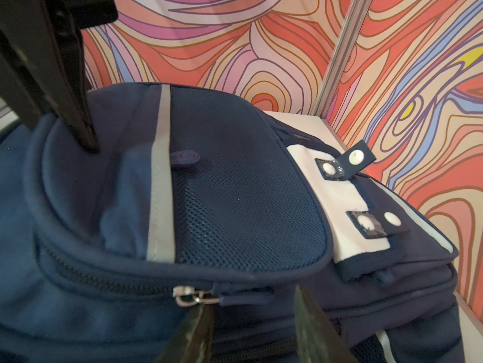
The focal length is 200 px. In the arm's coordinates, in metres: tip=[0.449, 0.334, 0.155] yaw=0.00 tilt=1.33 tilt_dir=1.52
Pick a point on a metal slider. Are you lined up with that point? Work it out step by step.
Metal slider: pixel (187, 295)
Spot straight below the gripper: (253, 296)
Error right in the picture ≈ -0.029 m
Error up in the picture ≈ -0.004 m
Picture right, in the arm's axes = (cos(yaw), sin(yaw)) = (cos(0.00), sin(0.00)) = (1.000, 0.000)
Picture up, in the arm's axes = (-sin(yaw), cos(yaw)) = (0.000, 1.000)
Move = error right × picture right + error up × picture up = -0.029 × (1.000, 0.000) + (-0.004) × (0.000, 1.000) = (-0.029, -0.004) m
Target = tip + move = (0.449, 0.334) + (-0.029, -0.004) = (0.420, 0.330) m
Distance to move = √((-0.029)² + (-0.004)²) = 0.029 m
Lined up (within 0.02 m)? 0.029 ≥ 0.02, so no
